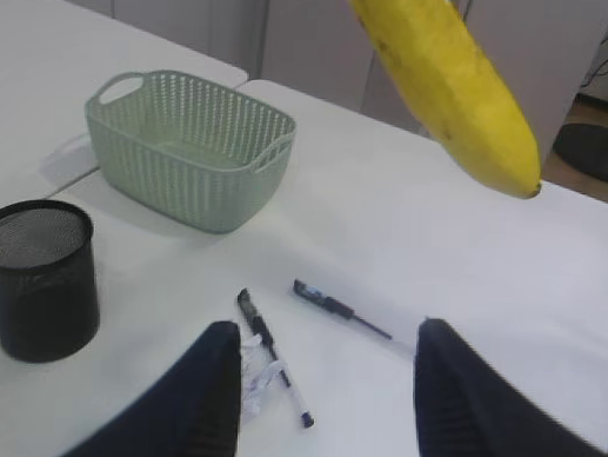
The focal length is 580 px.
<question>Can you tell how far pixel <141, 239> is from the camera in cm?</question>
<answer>60.1</answer>
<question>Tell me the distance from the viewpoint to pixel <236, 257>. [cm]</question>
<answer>59.7</answer>
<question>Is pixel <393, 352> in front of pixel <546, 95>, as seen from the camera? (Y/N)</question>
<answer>Y</answer>
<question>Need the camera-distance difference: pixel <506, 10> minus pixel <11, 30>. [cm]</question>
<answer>56.7</answer>
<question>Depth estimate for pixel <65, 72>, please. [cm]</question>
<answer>84.6</answer>
